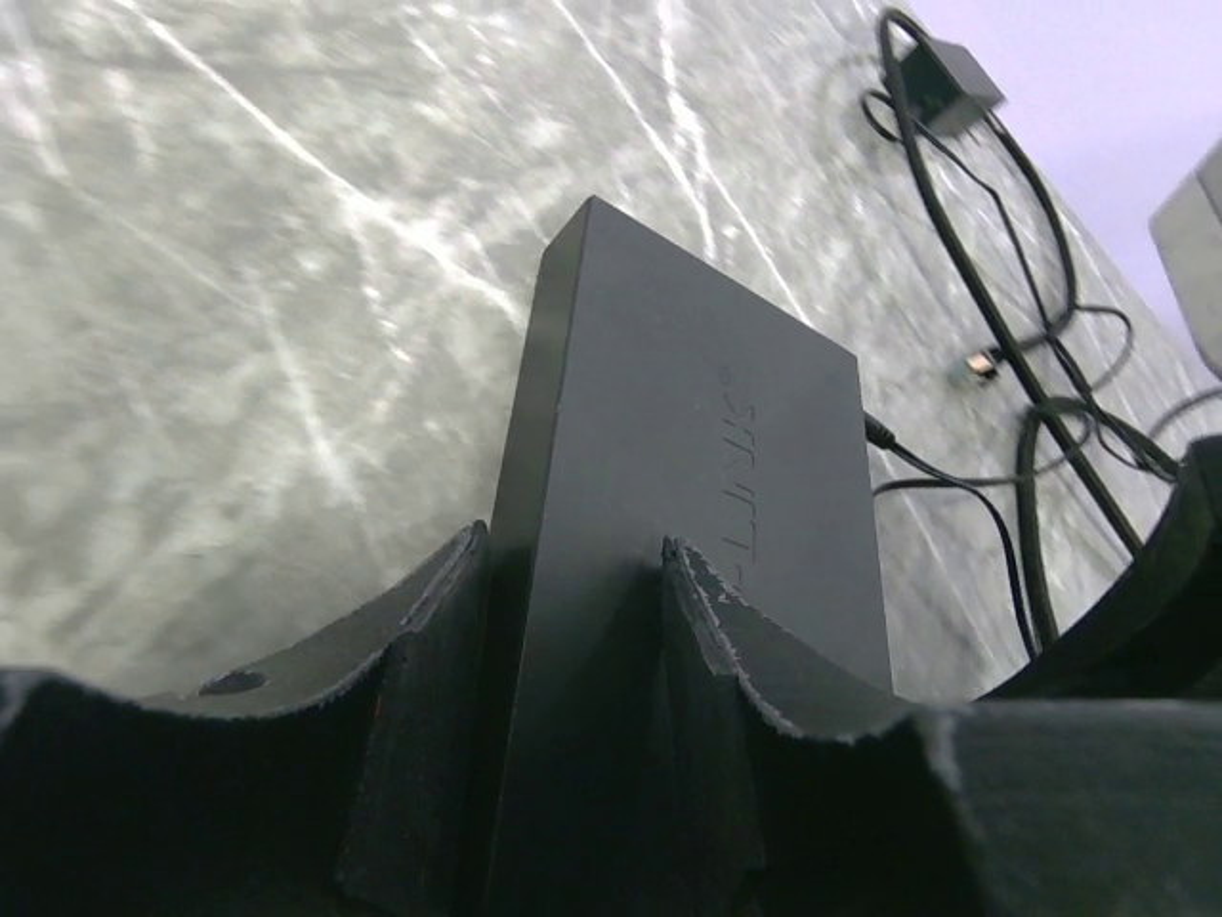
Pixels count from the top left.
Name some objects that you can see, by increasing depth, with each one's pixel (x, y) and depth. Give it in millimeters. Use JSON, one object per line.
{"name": "black cable", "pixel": [1041, 614], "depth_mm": 276}
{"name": "black cable", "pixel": [984, 363], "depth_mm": 333}
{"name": "black power adapter", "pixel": [948, 88], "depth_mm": 403}
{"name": "black cable", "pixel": [1144, 461], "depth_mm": 413}
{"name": "black cable", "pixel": [1056, 325], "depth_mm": 417}

